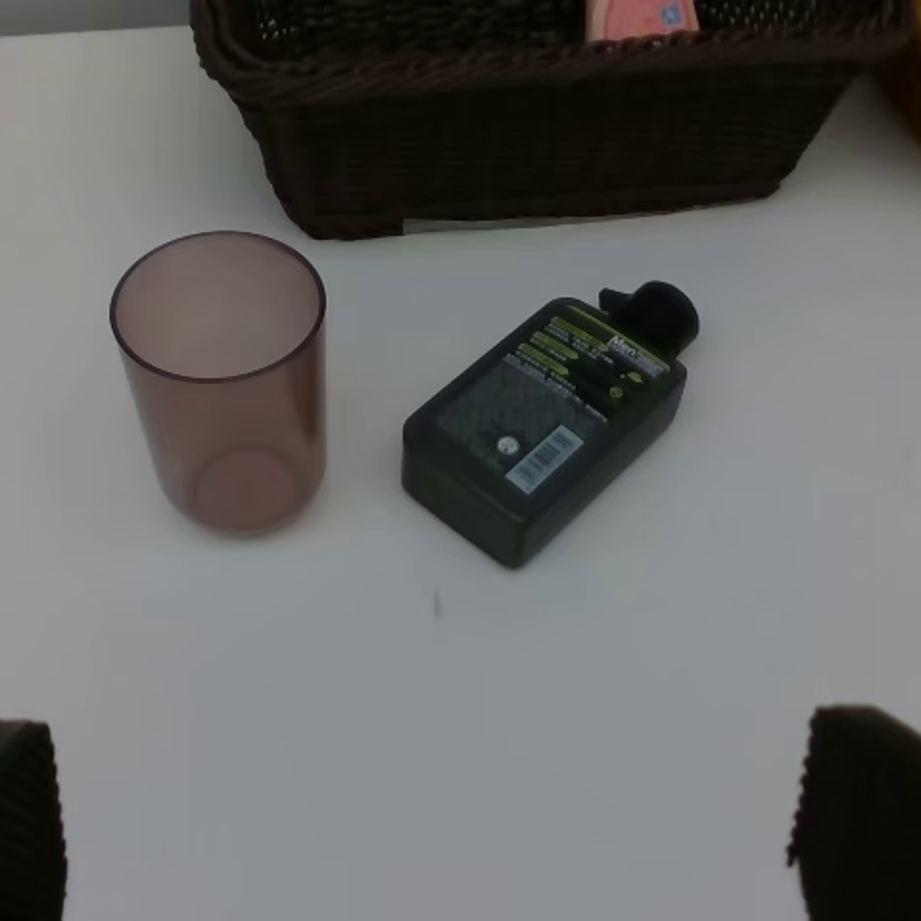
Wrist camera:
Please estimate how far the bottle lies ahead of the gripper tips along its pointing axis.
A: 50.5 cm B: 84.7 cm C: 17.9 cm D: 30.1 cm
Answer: D
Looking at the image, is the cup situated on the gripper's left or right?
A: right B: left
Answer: B
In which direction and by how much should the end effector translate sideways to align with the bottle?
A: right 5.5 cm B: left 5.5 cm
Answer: A
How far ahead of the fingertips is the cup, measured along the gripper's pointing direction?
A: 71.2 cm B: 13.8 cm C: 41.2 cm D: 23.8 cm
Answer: D
